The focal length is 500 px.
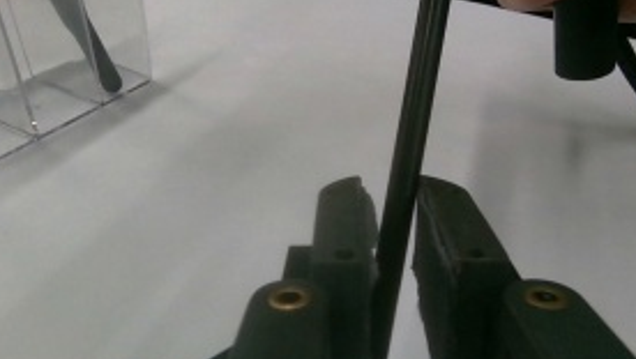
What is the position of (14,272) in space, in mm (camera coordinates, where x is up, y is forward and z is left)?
(-35, 190, 113)

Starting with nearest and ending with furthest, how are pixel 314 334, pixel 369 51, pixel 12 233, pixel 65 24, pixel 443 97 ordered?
1. pixel 314 334
2. pixel 12 233
3. pixel 65 24
4. pixel 443 97
5. pixel 369 51

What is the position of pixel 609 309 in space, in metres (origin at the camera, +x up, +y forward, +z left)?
(-0.053, 0.196, -0.119)

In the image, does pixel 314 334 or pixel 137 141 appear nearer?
pixel 314 334

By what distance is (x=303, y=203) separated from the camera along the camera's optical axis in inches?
9.21

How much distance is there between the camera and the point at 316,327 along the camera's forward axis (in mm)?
64

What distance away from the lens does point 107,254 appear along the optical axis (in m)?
0.20

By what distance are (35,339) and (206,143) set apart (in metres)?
0.13

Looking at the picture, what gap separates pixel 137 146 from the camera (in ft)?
0.85

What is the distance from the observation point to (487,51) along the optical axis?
39.8 cm

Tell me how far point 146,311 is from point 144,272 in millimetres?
19

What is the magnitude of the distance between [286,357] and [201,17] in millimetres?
384

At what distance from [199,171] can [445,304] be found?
0.19m

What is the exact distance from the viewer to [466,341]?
3.01 inches

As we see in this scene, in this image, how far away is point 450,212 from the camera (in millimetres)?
90

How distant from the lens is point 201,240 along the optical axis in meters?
0.21

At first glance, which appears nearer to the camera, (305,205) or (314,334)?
(314,334)

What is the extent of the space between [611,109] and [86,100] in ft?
1.10

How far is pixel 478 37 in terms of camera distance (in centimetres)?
42.0

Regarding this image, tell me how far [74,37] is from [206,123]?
7.5 centimetres

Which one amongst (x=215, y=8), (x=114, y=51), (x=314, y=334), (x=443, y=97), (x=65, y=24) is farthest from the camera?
(x=215, y=8)

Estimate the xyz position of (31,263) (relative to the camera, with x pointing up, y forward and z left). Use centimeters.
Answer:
(-3.2, 19.4, 10.9)

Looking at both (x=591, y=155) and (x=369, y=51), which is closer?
(x=591, y=155)
